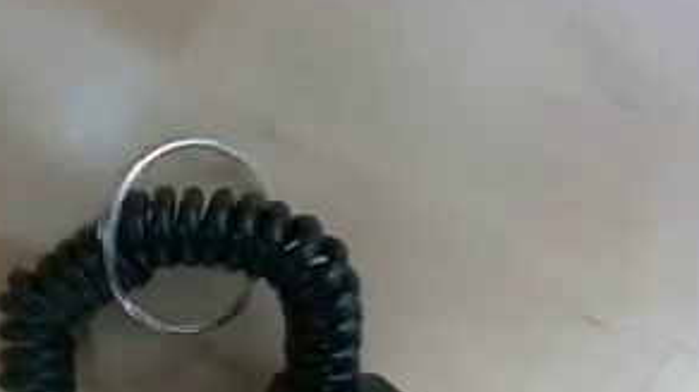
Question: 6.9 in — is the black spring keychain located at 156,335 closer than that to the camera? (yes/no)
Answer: yes

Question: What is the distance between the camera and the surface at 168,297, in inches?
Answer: 4.3 in

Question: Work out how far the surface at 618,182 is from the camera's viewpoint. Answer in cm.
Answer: 11.6 cm

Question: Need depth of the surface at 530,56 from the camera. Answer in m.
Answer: 0.111 m

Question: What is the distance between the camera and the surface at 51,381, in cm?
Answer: 10.4 cm

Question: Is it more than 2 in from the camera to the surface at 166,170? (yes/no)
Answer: yes

